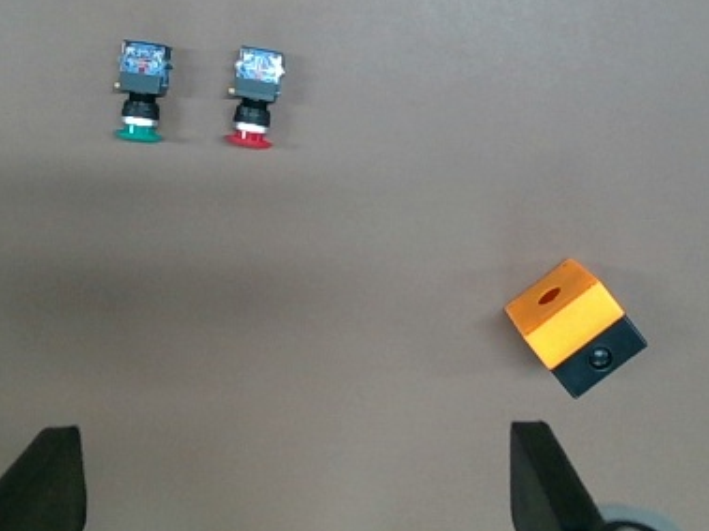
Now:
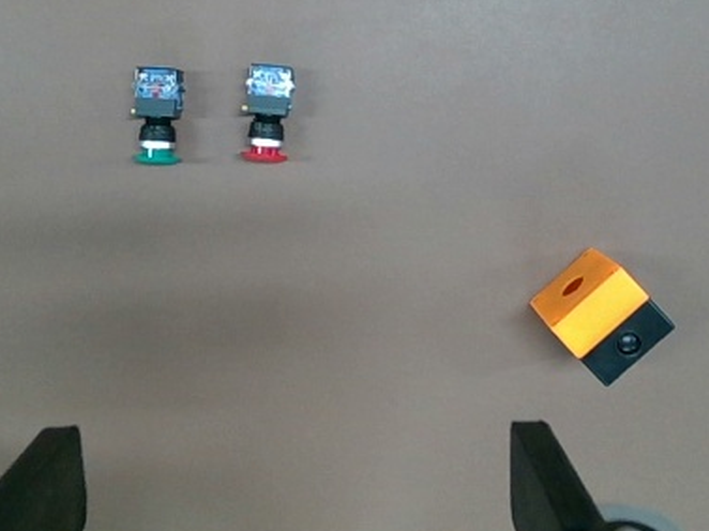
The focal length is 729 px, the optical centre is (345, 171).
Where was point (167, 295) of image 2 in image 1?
[140, 274]
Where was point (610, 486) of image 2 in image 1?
hidden
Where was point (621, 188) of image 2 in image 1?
[606, 201]
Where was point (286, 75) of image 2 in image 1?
[276, 61]
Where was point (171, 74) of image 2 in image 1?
[159, 50]
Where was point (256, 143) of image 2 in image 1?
[241, 127]
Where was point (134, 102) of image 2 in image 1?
[118, 76]
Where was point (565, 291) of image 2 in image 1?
[541, 300]
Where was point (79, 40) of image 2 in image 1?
[67, 7]
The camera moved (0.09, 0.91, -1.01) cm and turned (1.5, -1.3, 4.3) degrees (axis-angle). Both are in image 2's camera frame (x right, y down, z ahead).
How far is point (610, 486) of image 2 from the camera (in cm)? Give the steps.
Same point in image 1: hidden, so can't triangulate
Depth by eye: about 65.0 cm
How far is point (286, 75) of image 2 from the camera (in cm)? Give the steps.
Same point in image 1: (276, 61)
Lens distortion: small
Corrected for the turn = (276, 61) rotated by (-1.5, 1.3, -4.3) degrees = (286, 85)
Disparity in y = 85 - 75 = 10 px
Pixels from centre = 85 - 171 = -86 px
Depth = (focal length * move down - pixels from centre * move ahead) / disparity = (729 * 0.91 - (-86) * (-1.01)) / 10 = (663.39 - 86.86) / 10 = 576.53 / 10 = 57.7 cm
